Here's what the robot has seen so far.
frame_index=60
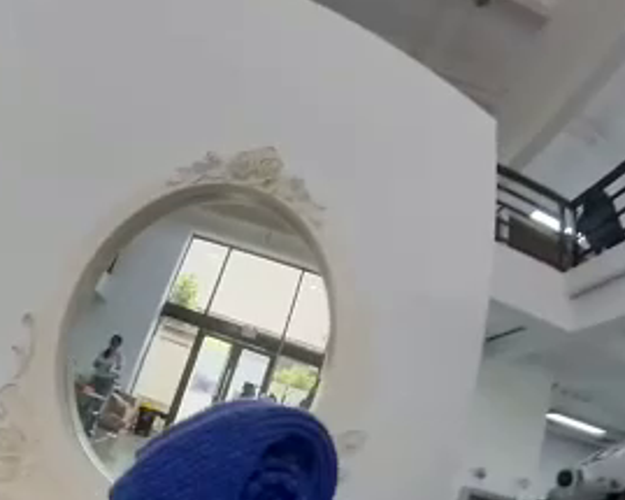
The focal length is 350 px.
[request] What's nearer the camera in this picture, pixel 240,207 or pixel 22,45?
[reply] pixel 240,207
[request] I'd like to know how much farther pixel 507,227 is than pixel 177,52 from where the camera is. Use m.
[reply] around 2.150 metres
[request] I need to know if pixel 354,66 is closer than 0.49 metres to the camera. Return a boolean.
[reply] false
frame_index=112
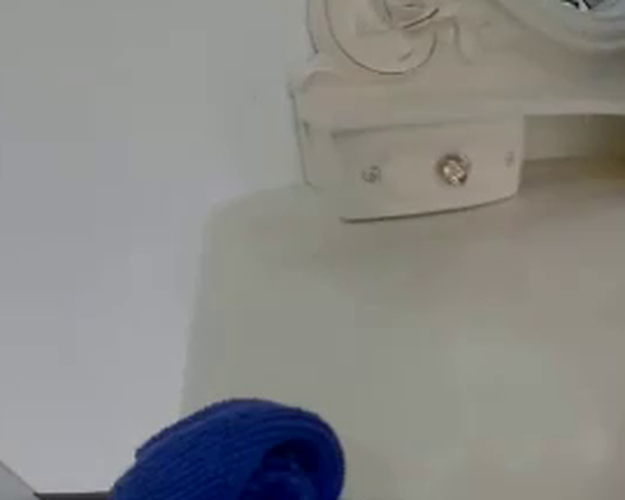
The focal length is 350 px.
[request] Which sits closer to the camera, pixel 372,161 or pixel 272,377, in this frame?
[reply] pixel 272,377
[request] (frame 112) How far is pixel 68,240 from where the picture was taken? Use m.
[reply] around 0.408 metres
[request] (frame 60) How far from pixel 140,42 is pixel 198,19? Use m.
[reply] around 0.195 metres
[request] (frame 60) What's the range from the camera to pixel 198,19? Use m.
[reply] around 0.991 metres
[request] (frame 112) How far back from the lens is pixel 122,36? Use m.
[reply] around 0.323 metres
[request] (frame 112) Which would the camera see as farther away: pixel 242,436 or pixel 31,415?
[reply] pixel 31,415
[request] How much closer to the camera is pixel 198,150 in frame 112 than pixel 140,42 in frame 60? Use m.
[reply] 0.522 metres
